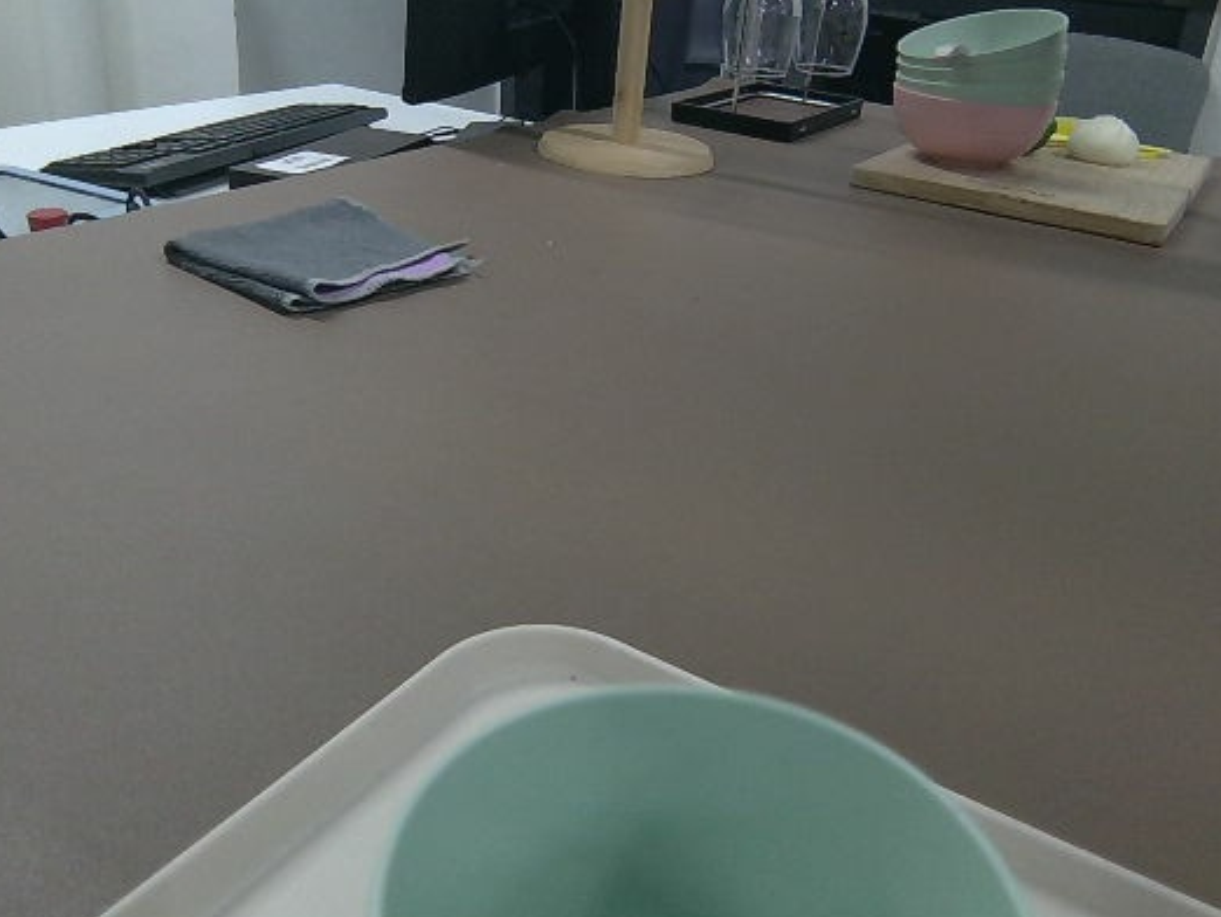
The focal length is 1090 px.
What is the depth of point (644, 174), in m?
0.866
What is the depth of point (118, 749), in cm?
26.7
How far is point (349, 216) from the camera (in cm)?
65.9
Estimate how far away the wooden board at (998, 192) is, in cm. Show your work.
True size ≈ 25.0 cm
Opposite edges: (868, 188), (1190, 199)
Size in the image = √((1190 − 868)² + (199 − 188)²) = 322 px
Depth = focal length × true size / size in the image = 1090 × 25.0 / 322 = 84.6 cm
